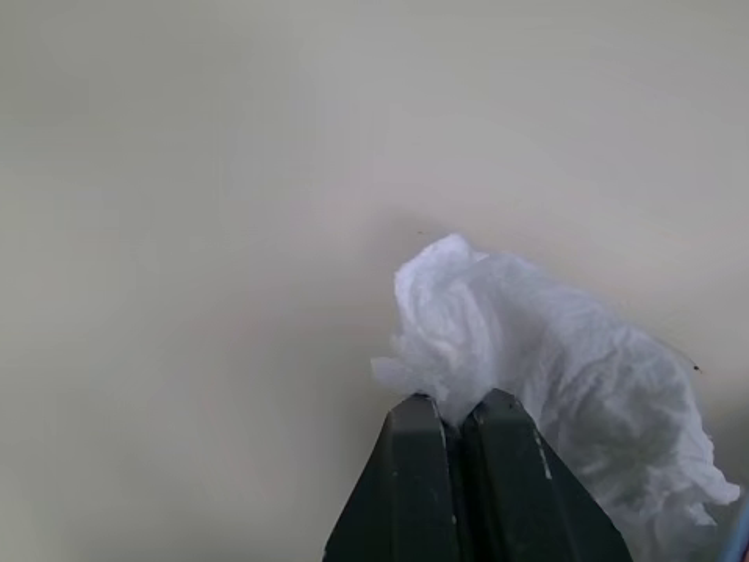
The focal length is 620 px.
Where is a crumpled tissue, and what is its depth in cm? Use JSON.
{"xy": [562, 376], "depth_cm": 9.5}
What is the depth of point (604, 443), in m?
0.093
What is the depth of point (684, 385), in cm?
9.1
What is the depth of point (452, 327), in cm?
9.6
